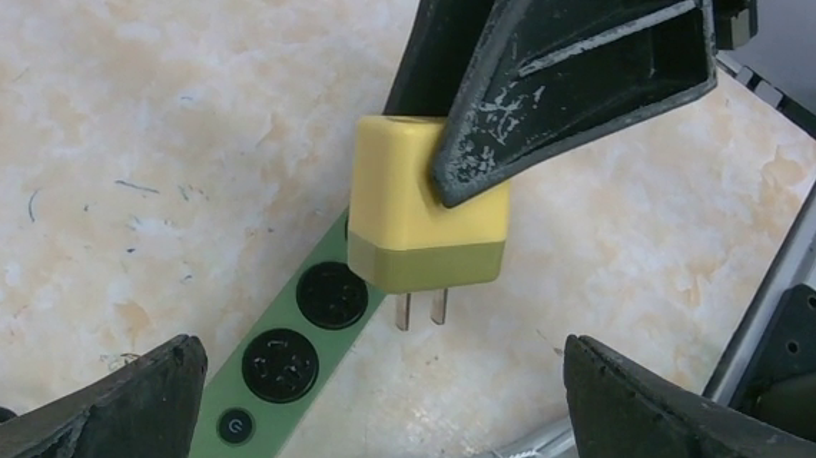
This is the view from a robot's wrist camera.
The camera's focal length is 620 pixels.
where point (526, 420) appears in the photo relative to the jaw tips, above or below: below
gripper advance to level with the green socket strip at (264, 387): 6.6 cm
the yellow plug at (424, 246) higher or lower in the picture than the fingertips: higher
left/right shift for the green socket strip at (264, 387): 5.6 cm left
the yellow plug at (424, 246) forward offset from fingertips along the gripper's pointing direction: 2.9 cm
